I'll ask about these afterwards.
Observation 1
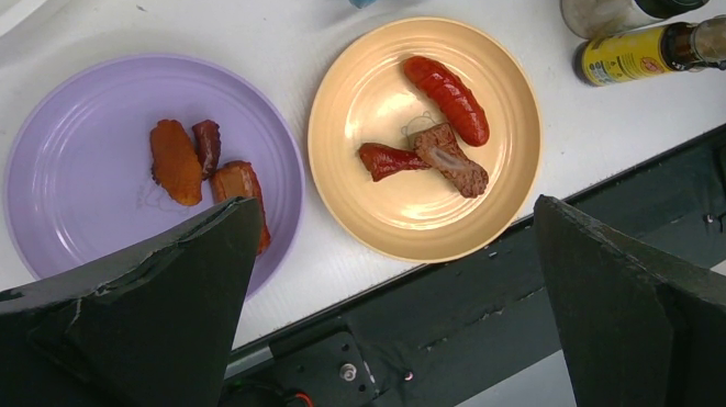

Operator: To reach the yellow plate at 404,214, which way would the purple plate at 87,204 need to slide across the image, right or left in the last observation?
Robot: right
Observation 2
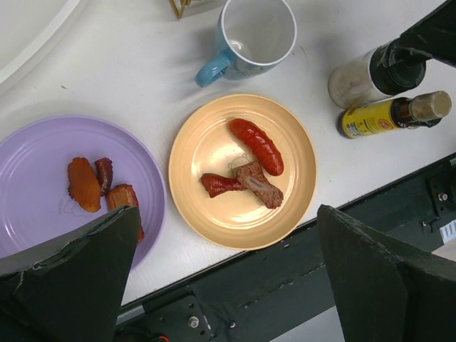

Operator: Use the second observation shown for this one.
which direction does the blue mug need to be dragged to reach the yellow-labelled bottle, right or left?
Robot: right
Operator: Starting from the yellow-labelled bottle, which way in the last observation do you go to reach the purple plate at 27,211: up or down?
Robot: down
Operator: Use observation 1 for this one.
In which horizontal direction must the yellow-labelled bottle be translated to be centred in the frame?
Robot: left
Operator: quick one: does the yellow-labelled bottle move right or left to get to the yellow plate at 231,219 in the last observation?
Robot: left
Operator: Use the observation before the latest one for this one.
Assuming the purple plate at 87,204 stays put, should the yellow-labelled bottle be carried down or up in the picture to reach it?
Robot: down
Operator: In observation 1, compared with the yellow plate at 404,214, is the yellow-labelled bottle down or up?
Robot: up
